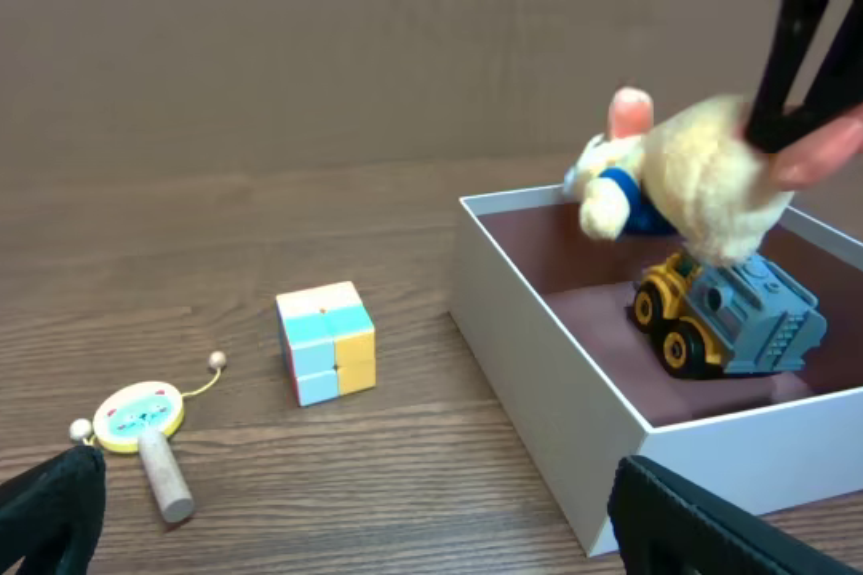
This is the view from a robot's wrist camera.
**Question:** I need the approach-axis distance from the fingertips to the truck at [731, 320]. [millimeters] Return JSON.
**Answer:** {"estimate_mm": 180}

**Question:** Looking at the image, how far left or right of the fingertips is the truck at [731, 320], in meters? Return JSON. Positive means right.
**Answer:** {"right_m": 0.206}

